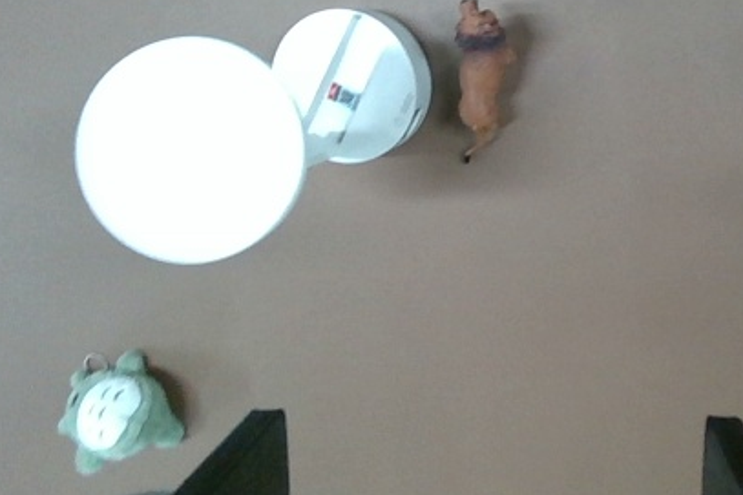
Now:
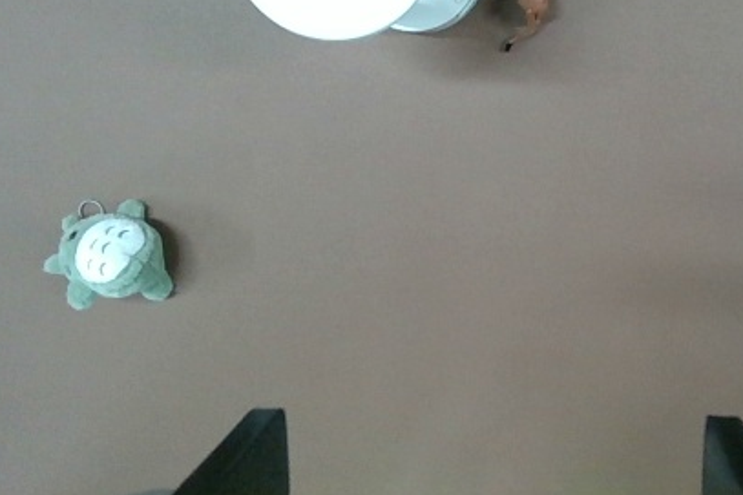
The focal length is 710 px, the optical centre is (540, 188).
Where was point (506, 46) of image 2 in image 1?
[465, 158]
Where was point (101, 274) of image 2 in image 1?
[101, 442]
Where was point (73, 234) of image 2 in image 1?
[75, 398]
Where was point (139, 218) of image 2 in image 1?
[137, 371]
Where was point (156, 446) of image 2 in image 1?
out of view
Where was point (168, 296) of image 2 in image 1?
[181, 440]
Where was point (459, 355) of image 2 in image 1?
[473, 477]
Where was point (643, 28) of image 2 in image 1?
[613, 116]
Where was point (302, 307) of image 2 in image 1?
[309, 441]
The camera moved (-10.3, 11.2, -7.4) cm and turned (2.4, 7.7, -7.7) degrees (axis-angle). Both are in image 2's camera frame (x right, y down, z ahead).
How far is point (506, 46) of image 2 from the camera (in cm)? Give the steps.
Match in image 1: (465, 158)
Lens distortion: small
Without the rotation = (465, 158) rotated by (-2.4, -7.7, 7.7) degrees = (370, 171)
Shift in x = 370 - 506 = -136 px
Pixels from centre = 370 - 540 = -170 px
Depth = (focal length · move right - pixels from centre · move ahead) / shift = (710 · (-10.3) - (-170) · (-7.4)) / (-136) = (-7313 - 1258) / (-136) = -8571 / (-136) = 63.0 cm
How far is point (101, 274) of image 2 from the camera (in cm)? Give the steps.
Match in image 1: (101, 442)
Lens distortion: small
Without the rotation = (101, 442) rotated by (-2.4, -7.7, 7.7) degrees = (-90, 429)
Shift in x = -90 - 101 = -191 px
Pixels from centre = -90 - 540 = -630 px
Depth = (focal length · move right - pixels from centre · move ahead) / shift = (710 · (-10.3) - (-630) · (-7.4)) / (-191) = (-7313 - 4662) / (-191) = -11975 / (-191) = 62.7 cm
